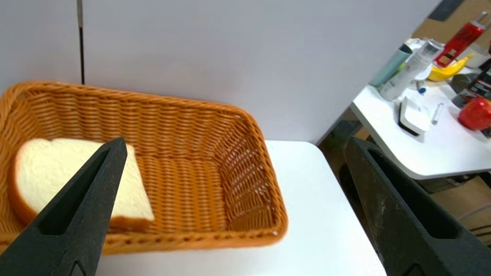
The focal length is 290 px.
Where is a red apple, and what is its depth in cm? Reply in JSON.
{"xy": [477, 113], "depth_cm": 74.6}
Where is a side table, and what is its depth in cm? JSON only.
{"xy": [427, 147], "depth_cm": 64.8}
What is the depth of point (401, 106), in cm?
70.7
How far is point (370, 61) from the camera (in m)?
0.405
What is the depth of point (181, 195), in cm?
37.6
